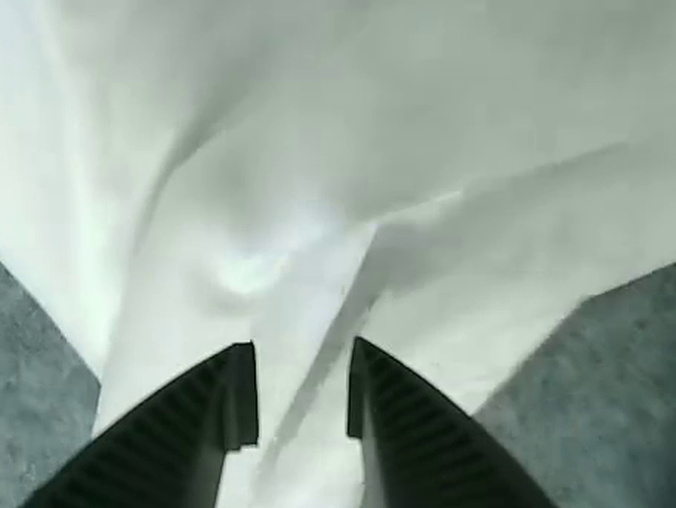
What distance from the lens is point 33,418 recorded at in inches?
8.06

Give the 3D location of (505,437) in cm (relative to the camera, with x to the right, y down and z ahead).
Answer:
(5.2, 5.7, 21.3)

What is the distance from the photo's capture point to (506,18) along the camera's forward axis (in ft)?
0.54

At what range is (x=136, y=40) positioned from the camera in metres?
0.16

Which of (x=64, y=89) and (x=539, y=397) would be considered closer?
(x=64, y=89)

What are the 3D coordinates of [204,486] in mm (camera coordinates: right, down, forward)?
(-21, 36, 103)

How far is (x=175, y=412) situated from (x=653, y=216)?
141 mm

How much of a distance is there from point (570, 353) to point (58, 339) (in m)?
0.15

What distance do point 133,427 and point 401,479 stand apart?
0.04m

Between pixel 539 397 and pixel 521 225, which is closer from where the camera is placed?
pixel 521 225

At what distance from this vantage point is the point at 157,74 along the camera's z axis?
0.17 m

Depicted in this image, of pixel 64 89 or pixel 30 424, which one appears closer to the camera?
pixel 64 89

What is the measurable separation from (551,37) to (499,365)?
0.09m

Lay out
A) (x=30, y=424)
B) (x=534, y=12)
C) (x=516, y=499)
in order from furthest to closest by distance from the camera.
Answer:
(x=30, y=424), (x=534, y=12), (x=516, y=499)

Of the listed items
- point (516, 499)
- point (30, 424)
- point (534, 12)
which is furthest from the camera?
point (30, 424)

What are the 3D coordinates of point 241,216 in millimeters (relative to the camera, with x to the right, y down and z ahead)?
(-25, -10, 174)

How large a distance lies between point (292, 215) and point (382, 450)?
83 millimetres

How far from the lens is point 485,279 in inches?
7.02

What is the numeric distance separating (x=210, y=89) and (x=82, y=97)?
0.03m

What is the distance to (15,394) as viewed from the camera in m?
0.20

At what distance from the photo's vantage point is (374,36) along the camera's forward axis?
0.17 m

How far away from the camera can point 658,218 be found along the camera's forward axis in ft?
0.61

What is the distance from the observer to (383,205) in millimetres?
173
